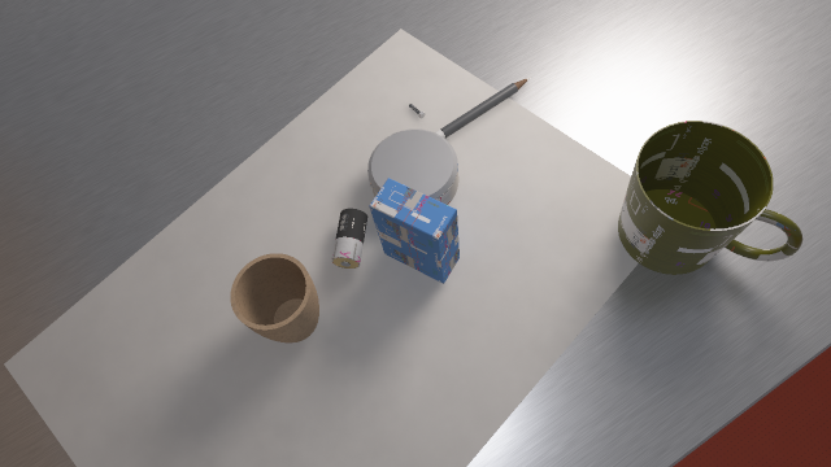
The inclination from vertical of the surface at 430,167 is 90°.
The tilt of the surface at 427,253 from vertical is 0°.
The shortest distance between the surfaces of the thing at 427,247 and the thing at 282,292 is 7 centimeters.
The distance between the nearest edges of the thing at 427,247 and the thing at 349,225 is 2 centimeters.
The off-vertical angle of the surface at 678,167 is 4°.
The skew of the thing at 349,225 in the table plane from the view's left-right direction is 84°.
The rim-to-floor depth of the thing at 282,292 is 7 centimeters.
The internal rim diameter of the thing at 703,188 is 10 centimeters.
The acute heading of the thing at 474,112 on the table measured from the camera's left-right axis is 35°.
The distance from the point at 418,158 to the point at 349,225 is 9 centimeters.
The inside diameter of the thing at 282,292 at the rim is 6 centimeters.
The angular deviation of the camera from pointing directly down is 27°.
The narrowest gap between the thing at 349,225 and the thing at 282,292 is 3 centimeters.
